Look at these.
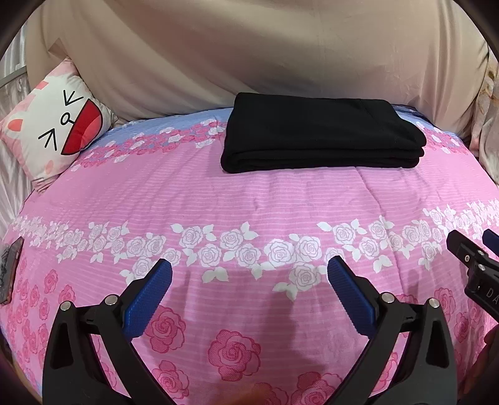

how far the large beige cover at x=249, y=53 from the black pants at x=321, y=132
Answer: 24.1 cm.
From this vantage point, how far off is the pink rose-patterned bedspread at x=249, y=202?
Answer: 19.0 cm.
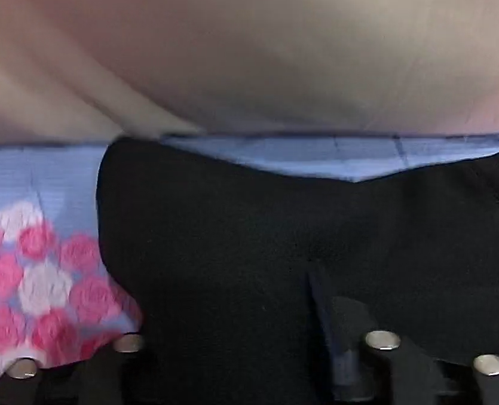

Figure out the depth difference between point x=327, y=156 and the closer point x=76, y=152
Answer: 4.3 cm.
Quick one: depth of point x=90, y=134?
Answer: 26.5 cm.
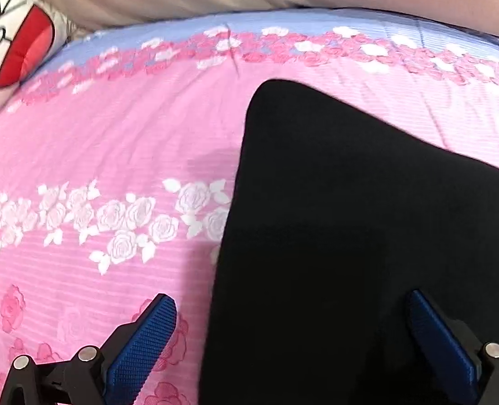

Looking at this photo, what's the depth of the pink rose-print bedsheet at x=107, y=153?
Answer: 20.8 cm.
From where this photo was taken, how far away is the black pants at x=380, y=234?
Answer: 12.7 cm.
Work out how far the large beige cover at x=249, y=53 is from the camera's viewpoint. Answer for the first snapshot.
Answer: 29.5 cm.
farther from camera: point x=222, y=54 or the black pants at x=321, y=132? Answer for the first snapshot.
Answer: Point x=222, y=54.
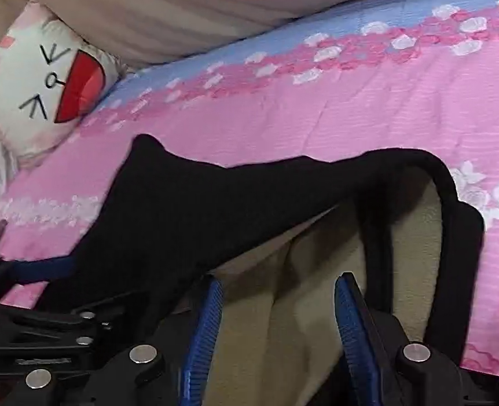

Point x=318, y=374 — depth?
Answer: 16.1 cm.
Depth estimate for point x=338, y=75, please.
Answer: 34.7 cm.
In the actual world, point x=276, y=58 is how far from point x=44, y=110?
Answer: 56.1 cm.
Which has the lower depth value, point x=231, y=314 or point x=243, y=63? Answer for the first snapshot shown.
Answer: Point x=231, y=314.
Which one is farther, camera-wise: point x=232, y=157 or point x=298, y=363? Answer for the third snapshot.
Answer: Point x=232, y=157.
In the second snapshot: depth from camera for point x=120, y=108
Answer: 24.9 cm.
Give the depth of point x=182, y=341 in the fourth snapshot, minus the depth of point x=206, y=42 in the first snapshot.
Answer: -18.7 cm.
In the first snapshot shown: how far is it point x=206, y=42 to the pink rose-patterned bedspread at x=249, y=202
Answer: 34.5 cm.
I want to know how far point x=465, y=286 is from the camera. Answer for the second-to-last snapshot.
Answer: 10.6 cm.
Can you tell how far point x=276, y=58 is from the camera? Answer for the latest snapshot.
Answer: 45.2 cm.
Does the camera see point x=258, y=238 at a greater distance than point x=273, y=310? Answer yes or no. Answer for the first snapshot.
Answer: Yes.
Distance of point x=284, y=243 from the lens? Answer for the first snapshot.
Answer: 15.2 cm.
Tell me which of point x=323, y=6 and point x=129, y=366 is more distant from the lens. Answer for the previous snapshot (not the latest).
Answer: Point x=323, y=6.
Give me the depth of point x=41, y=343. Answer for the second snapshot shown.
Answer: 15.0 cm.
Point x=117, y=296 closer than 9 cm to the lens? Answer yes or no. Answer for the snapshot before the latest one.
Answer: No.
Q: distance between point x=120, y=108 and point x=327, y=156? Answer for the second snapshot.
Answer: 17.4 cm.
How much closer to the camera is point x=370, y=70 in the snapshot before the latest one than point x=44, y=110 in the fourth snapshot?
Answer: 44.9 cm.
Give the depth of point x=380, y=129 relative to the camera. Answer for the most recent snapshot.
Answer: 26.9 cm.
